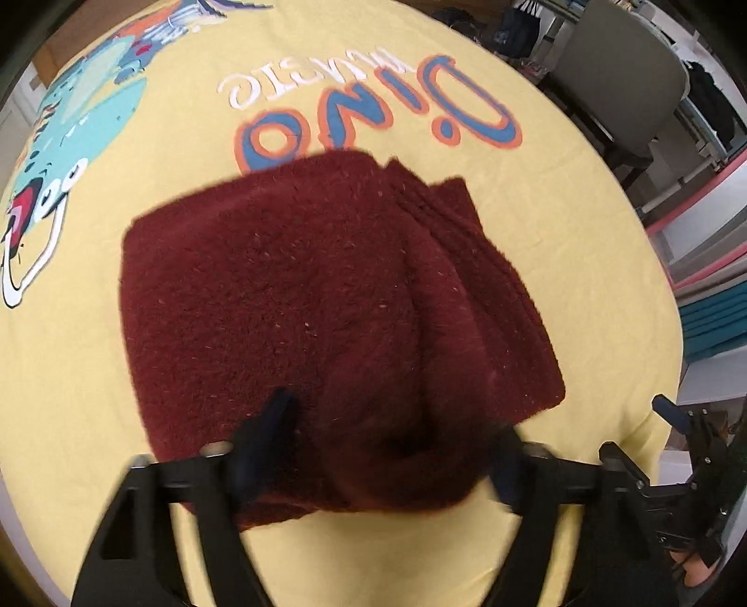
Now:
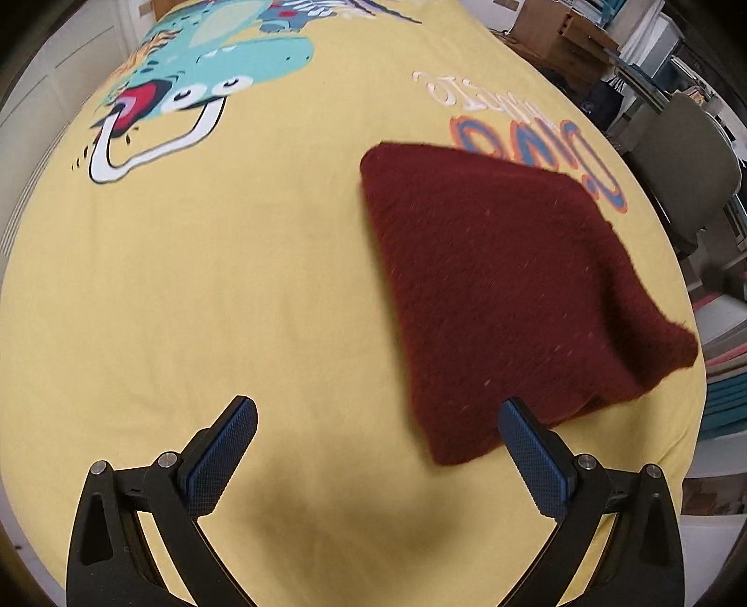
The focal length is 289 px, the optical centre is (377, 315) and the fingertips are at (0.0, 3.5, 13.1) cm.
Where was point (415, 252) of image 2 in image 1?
[135, 346]
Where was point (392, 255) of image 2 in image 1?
[130, 349]
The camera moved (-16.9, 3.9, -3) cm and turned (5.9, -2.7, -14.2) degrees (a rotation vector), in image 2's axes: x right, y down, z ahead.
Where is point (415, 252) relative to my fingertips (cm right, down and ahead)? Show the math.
Match in image 1: (135, 346)
Lens distortion: too large to triangulate
Depth ≈ 17.4 cm
Right of the camera = (x − centre x) × depth ÷ focal length = (415 − 377) × 17.4 ÷ 289 = 2.3 cm
Down from the camera = (y − centre y) × depth ÷ focal length = (252 − 315) × 17.4 ÷ 289 = -3.8 cm
From the fingertips = (right, down, depth) − fingertips = (2.3, -3.8, 17.4) − (0.0, 3.5, 13.1) = (2.3, -7.3, 4.3) cm
Would the fingertips close on that exact spot? no
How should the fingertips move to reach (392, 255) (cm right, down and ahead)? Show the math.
Match in image 1: (130, 349)
Lens distortion: too large to triangulate
Depth ≈ 18.1 cm
Right of the camera = (x − centre x) × depth ÷ focal length = (392 − 377) × 18.1 ÷ 289 = 0.9 cm
Down from the camera = (y − centre y) × depth ÷ focal length = (255 − 315) × 18.1 ÷ 289 = -3.8 cm
From the fingertips = (right, down, depth) − fingertips = (0.9, -3.8, 18.1) − (0.0, 3.5, 13.1) = (0.9, -7.3, 5.0) cm
Would the fingertips close on that exact spot? no
